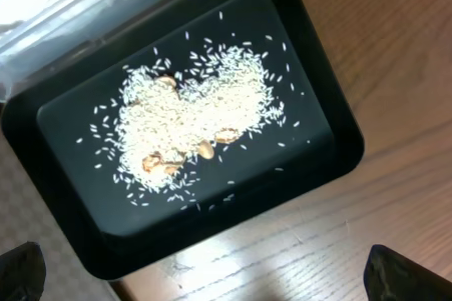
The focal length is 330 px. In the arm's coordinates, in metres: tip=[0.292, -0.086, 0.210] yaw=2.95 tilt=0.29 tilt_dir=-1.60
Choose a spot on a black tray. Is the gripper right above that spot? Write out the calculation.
Black tray: pixel (121, 235)
Spot straight below the gripper: (212, 158)
Error right in the picture: about -0.092 m
Error up in the picture: about -0.083 m
Picture right, in the arm's axes = (cos(yaw), sin(yaw)) = (cos(2.95), sin(2.95)) = (-0.982, 0.190)
Picture up, in the arm's axes = (-sin(yaw), cos(yaw)) = (-0.190, -0.982)
Move = error right * picture right + error up * picture up = -0.092 * (-0.982, 0.190) + (-0.083) * (-0.190, -0.982) = (0.106, 0.064) m
Target = tip + move = (0.292, -0.086) + (0.106, 0.064) = (0.398, -0.022) m
Distance to move = sqrt(0.106^2 + 0.064^2) = 0.124 m
Lined up (within 0.02 m)? 0.124 >= 0.02, so no
